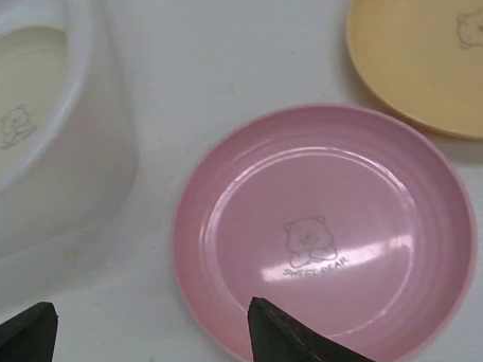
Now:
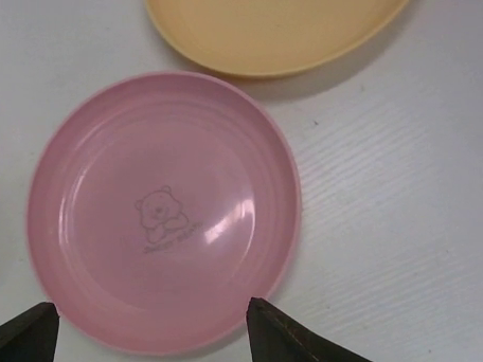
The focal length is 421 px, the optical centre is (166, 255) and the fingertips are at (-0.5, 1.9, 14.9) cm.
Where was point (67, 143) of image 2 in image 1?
[228, 153]
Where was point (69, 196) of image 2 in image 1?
[218, 201]
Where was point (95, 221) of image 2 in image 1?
[239, 232]
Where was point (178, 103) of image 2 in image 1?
[353, 138]
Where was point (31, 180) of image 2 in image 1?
[184, 179]
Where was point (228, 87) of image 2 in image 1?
[416, 135]
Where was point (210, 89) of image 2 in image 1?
[392, 132]
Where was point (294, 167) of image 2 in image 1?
[474, 229]
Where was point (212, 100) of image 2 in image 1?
[392, 143]
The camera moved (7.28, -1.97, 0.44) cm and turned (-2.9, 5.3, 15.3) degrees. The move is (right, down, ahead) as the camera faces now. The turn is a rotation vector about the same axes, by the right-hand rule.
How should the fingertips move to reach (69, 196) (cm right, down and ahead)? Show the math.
Same point in image 1: (218, 201)
Lens distortion: small
With the camera's turn undone = (218, 201) rotated by (2.9, -5.3, -15.3) degrees = (161, 173)
Shift in x = 161 - 69 = 92 px
Pixels from centre = 161 - 166 = -5 px
Depth = (focal length * move right - pixels from centre * move ahead) / shift = (421 * 7.28 - (-5) * 0.44) / 92 = (3064.88 - (-2.2)) / 92 = 3067.08 / 92 = 33.3 cm
Right of the camera = (x - centre x) * depth / focal length = (69 - 166) * 33.3 / 421 = -7.7 cm
Down from the camera = (y - centre y) * depth / focal length = (196 - 255) * 33.3 / 421 = -4.7 cm
From the fingertips = (right, down, depth) - fingertips = (-7.7, -4.7, 33.3) - (-0.5, 1.9, 14.9) = (-7.2, -6.6, 18.4) cm
Would the fingertips close on that exact spot? no
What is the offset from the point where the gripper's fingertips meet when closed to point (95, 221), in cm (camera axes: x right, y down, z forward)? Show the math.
Same point in image 1: (239, 232)
Lens distortion: small
With the camera's turn undone = (239, 232) rotated by (2.9, -5.3, -15.3) degrees = (189, 198)
Shift in x = 189 - 95 = 94 px
Pixels from centre = 189 - 166 = 23 px
Depth = (focal length * move right - pixels from centre * move ahead) / shift = (421 * 7.28 - 23 * 0.44) / 94 = (3064.88 - 10.12) / 94 = 3054.76 / 94 = 32.5 cm
Right of the camera = (x - centre x) * depth / focal length = (95 - 166) * 32.5 / 421 = -5.5 cm
Down from the camera = (y - centre y) * depth / focal length = (221 - 255) * 32.5 / 421 = -2.6 cm
From the fingertips = (right, down, depth) - fingertips = (-5.5, -2.6, 32.5) - (-0.5, 1.9, 14.9) = (-5.0, -4.5, 17.6) cm
Would the fingertips close on that exact spot? no
